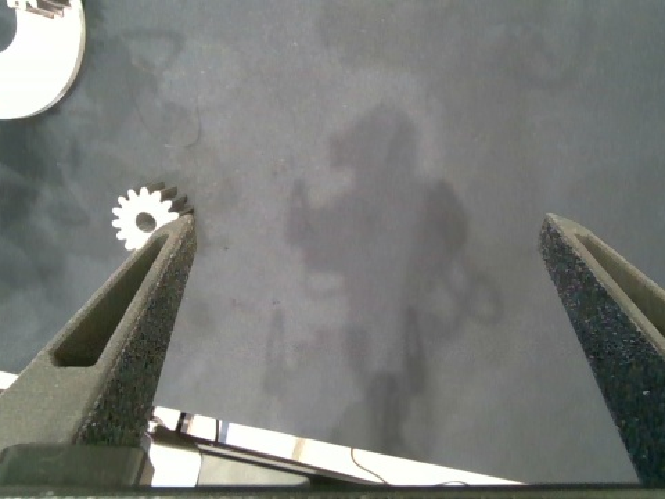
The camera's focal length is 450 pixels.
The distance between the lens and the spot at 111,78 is 32.1 cm.
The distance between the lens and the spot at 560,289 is 11.5 cm.
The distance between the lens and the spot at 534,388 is 36.4 cm.
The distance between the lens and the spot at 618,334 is 9.0 cm.
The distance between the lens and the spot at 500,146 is 31.5 cm.
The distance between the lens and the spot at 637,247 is 32.6 cm.
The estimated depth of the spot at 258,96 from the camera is 31.8 cm.
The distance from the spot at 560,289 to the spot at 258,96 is 25.9 cm.
